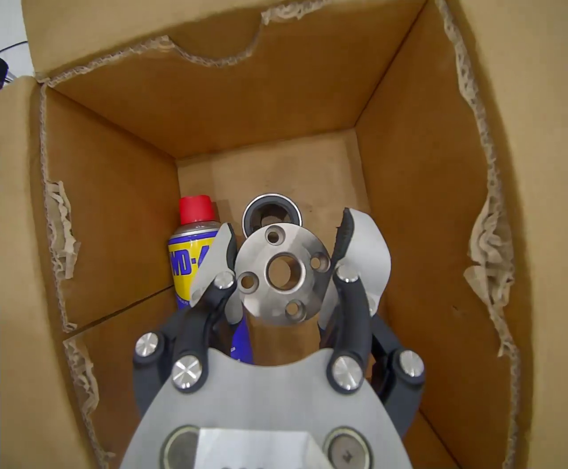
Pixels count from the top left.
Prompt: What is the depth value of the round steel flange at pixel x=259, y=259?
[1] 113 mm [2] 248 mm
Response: 1

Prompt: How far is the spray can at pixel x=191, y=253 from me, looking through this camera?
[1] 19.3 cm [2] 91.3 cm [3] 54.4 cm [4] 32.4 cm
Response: 1

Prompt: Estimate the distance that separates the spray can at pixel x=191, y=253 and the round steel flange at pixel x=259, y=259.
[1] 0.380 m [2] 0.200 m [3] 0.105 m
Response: 3

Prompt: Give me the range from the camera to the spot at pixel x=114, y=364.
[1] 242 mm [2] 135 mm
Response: 2

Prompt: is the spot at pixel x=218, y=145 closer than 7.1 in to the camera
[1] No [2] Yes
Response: 1

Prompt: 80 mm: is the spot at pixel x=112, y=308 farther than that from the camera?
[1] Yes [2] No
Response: 1

